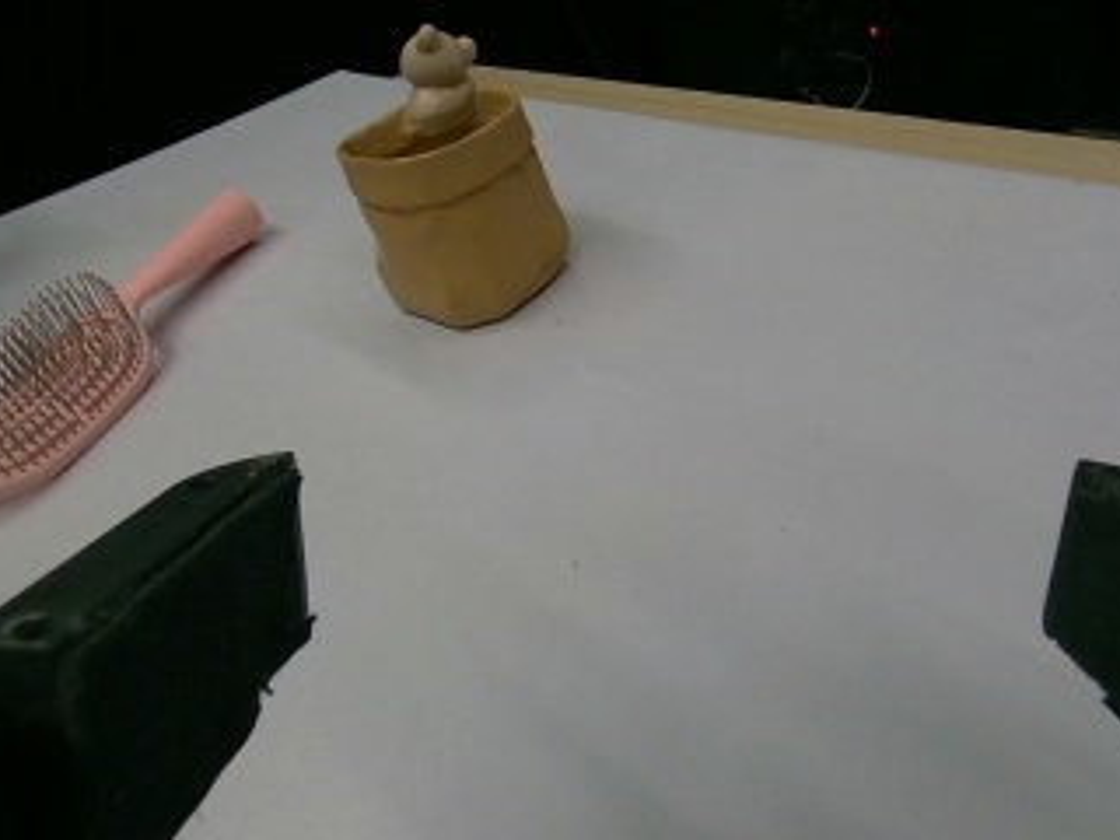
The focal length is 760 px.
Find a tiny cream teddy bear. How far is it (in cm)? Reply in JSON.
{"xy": [435, 61], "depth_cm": 30.6}
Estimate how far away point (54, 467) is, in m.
0.298
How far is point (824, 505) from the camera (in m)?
0.223
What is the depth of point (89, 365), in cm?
32.9
